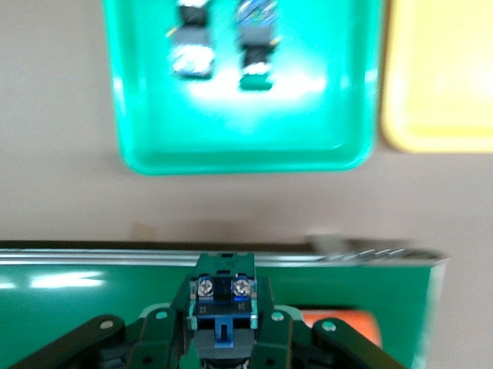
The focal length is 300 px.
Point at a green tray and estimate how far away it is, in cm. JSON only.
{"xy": [313, 123], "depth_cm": 31.3}
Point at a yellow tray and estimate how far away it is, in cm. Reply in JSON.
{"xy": [437, 104], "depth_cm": 31.1}
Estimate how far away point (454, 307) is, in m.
0.36
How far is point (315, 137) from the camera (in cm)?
31.6
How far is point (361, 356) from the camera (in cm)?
9.4
